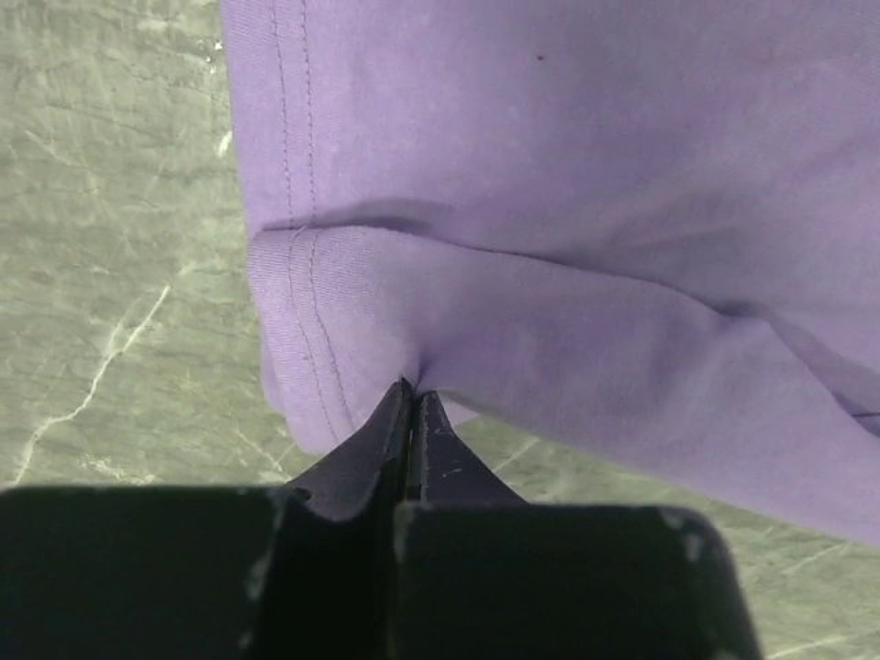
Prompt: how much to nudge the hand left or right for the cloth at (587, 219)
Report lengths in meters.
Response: 0.044 m to the right

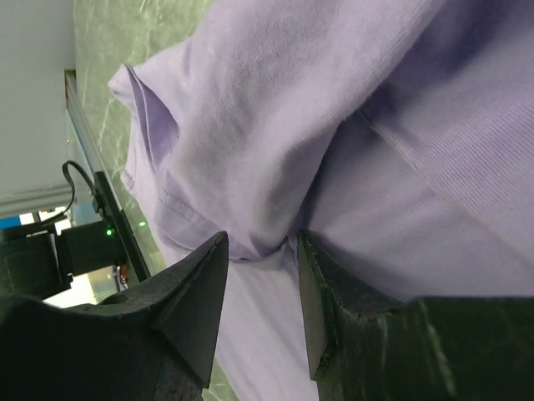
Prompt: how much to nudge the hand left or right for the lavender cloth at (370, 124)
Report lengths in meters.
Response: 0.038 m to the right

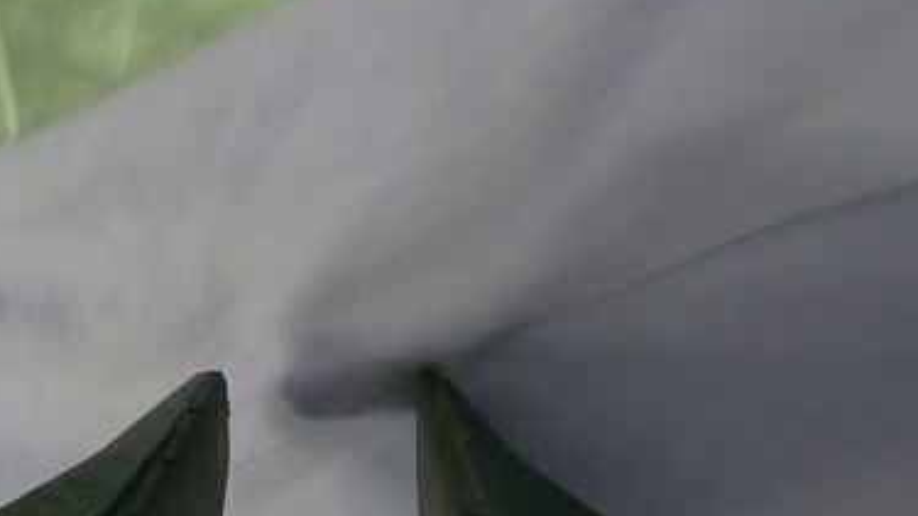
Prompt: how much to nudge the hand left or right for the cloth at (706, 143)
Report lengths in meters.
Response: 0.049 m to the right

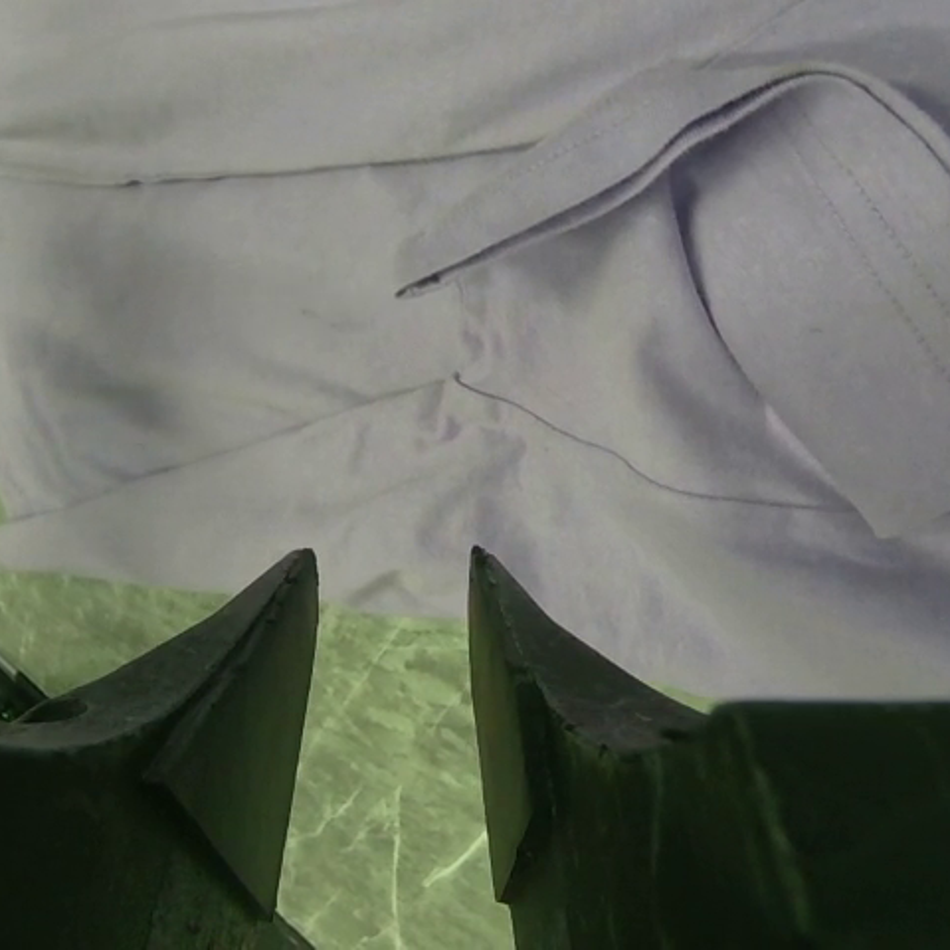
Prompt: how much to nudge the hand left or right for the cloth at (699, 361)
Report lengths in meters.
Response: 0.072 m to the right

